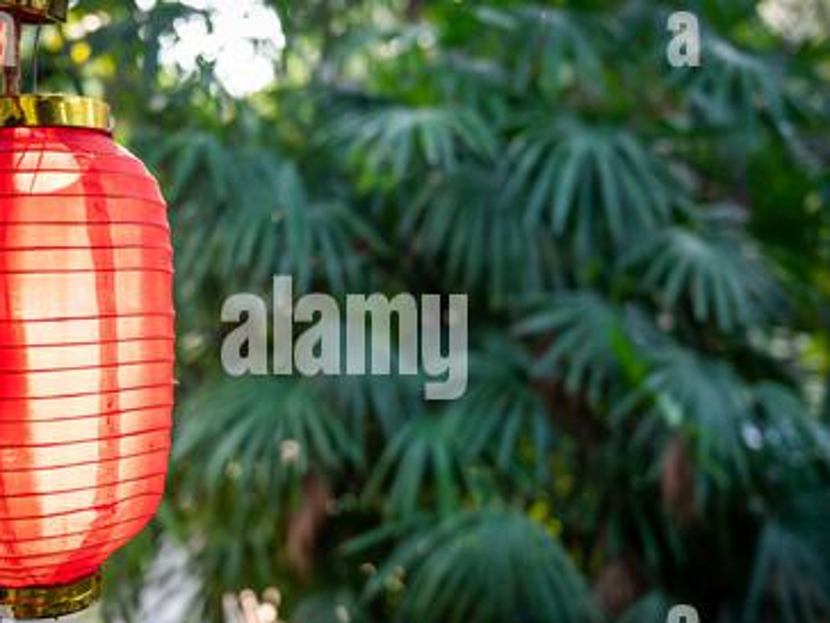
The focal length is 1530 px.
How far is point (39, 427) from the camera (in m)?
1.04
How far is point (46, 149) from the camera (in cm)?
105.8
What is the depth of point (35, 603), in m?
1.10
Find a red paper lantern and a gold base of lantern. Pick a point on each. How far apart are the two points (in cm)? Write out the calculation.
Red paper lantern: pixel (33, 348), depth ~ 102.6 cm
Gold base of lantern: pixel (28, 112), depth ~ 105.8 cm
Gap in the image plane ~ 16.4 cm
Depth gap = 105.8 - 102.6 = 3.2 cm
Distance = sqrt(gap in the image plane**2 + depth gap**2) = sqrt(16.4**2 + 3.2**2) = 16.7 cm
